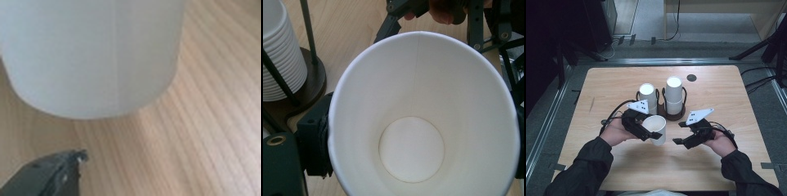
depth order the spot at pixel (19, 75) vs the cup at (75, 9) - farther: the spot at pixel (19, 75)
the spot at pixel (3, 162) z distance from camera: 22 cm
depth of the spot at pixel (49, 71): 13 cm
Distance (the spot at pixel (49, 71), the cup at (75, 9)): 2 cm
the spot at pixel (144, 186) → the spot at pixel (191, 21) length: 11 cm
nearer of the spot at pixel (191, 21) and the spot at pixel (144, 186): the spot at pixel (144, 186)
camera range gap the spot at pixel (253, 99) over the spot at pixel (21, 45): 8 cm
direct distance the spot at pixel (21, 45)–the spot at pixel (253, 99): 12 cm
